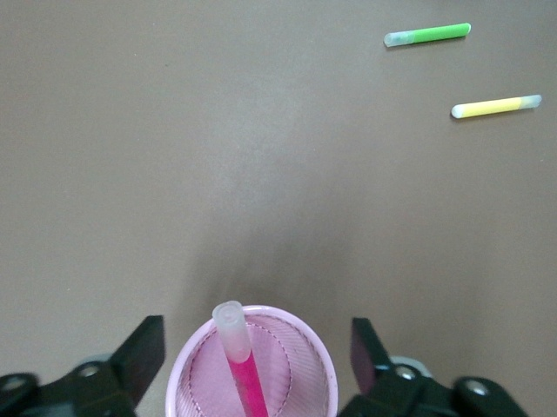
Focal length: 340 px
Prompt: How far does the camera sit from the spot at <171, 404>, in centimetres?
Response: It's roughly 16.7 centimetres from the lens.

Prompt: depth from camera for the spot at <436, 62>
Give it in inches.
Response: Its depth is about 16.9 inches.

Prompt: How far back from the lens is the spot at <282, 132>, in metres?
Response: I'd say 0.350 metres.

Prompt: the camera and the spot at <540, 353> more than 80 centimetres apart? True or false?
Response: false

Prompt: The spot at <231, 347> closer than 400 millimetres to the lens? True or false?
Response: true

